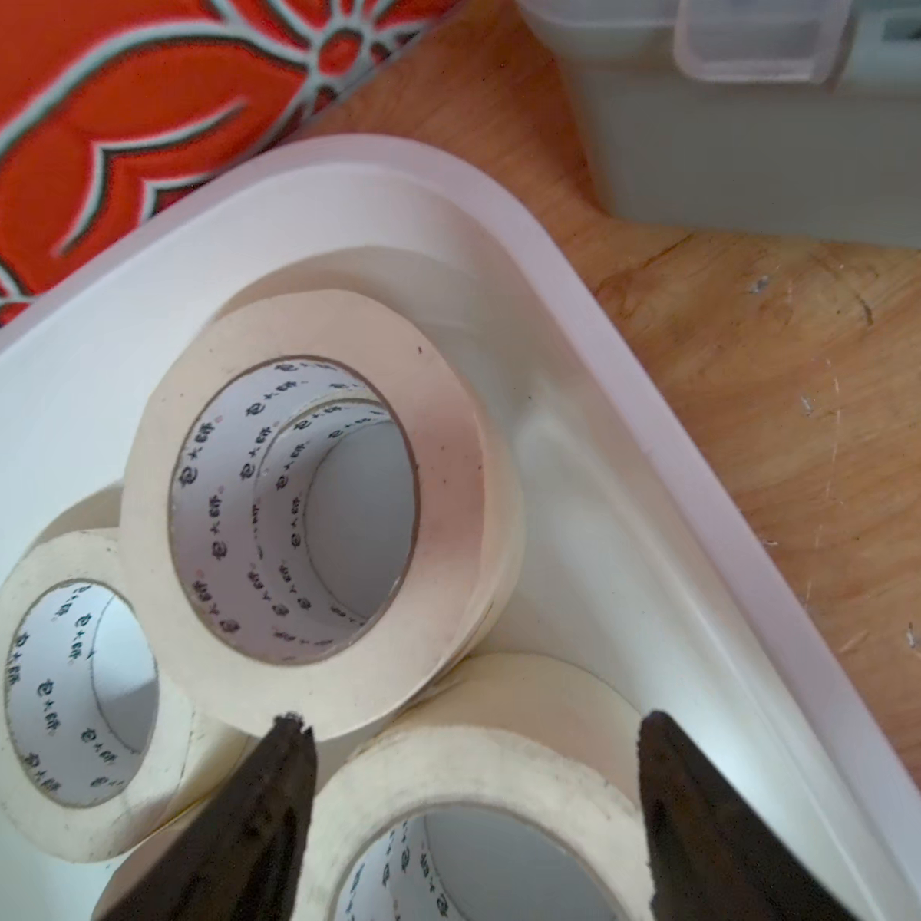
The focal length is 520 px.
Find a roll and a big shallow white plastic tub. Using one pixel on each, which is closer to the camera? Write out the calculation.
Roll: at (100, 750), depth ≈ 23.2 cm
Big shallow white plastic tub: at (653, 596), depth ≈ 18.4 cm
Comparison: 18.4 < 23.2
Closer: big shallow white plastic tub
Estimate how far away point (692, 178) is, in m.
0.152
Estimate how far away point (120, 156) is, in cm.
25.5
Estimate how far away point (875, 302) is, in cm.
17.8
